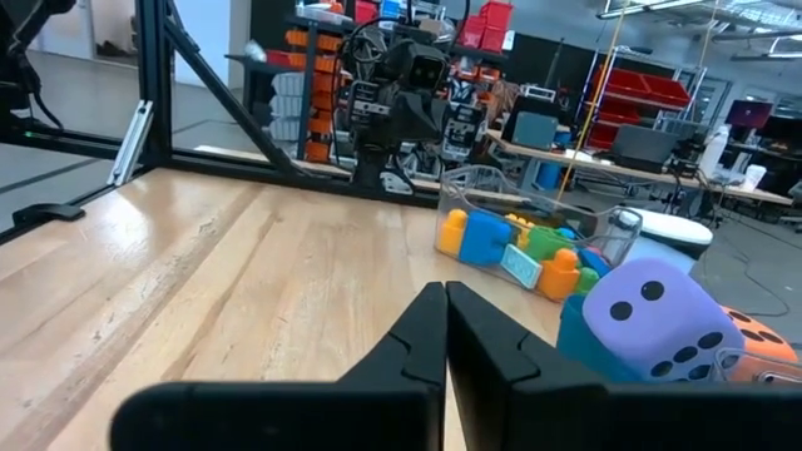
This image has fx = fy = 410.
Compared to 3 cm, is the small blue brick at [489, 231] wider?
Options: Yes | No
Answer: Yes
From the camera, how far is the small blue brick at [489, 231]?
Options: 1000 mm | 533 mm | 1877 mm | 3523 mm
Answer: 533 mm
